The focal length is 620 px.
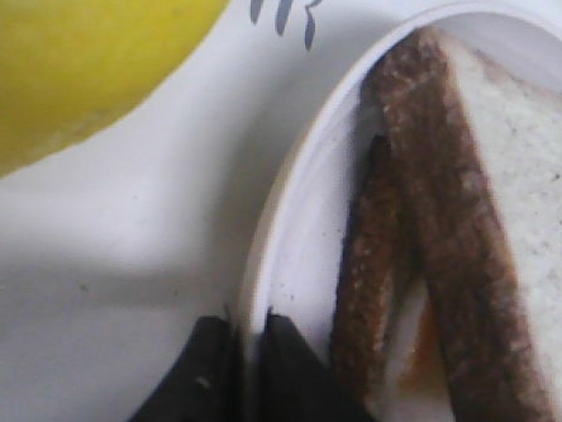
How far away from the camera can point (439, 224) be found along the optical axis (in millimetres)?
140

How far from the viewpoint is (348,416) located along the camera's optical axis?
0.083 metres

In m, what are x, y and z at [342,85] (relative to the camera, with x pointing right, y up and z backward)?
(0.014, 0.029, -0.145)

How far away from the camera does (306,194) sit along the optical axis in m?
0.152

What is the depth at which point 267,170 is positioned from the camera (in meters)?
0.173

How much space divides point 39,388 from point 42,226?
3.2 centimetres

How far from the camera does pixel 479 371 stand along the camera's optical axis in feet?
0.423

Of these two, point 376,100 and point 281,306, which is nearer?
point 281,306

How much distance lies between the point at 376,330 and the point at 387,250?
0.77 inches

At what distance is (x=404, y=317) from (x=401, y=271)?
0.011 meters

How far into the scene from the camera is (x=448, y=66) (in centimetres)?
14.6

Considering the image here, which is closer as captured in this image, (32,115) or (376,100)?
(32,115)

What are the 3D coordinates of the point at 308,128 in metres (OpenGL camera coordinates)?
(0.006, 0.018, -0.136)

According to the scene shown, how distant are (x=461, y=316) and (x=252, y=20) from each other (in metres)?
0.098

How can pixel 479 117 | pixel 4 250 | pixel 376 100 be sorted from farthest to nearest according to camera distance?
1. pixel 376 100
2. pixel 479 117
3. pixel 4 250

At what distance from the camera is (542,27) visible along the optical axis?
184 millimetres

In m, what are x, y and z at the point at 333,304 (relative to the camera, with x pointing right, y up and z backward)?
(0.013, -0.024, -0.157)

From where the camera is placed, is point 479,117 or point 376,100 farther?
point 376,100

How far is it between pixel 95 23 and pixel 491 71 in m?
0.109

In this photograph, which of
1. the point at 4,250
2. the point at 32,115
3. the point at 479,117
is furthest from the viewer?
the point at 479,117

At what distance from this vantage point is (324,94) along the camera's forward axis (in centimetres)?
19.5

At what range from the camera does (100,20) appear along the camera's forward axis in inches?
3.08

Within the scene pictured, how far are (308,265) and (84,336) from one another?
55mm
